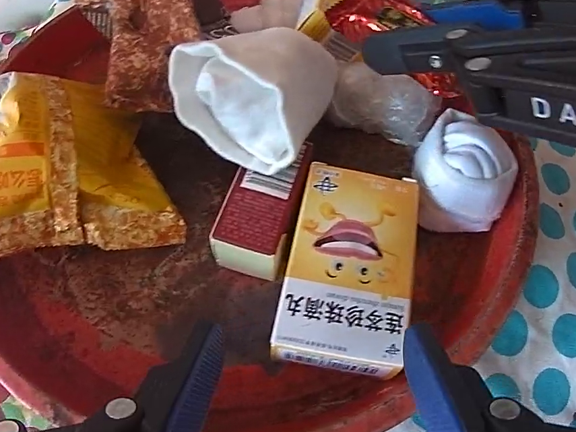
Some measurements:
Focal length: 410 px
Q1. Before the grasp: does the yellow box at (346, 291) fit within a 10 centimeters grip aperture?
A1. Yes.

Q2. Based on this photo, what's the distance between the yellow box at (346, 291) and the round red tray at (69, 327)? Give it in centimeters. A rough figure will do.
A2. 13 centimeters.

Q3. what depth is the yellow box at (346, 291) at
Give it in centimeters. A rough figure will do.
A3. 16 centimeters.

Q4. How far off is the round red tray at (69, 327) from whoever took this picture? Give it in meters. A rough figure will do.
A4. 0.17 meters.

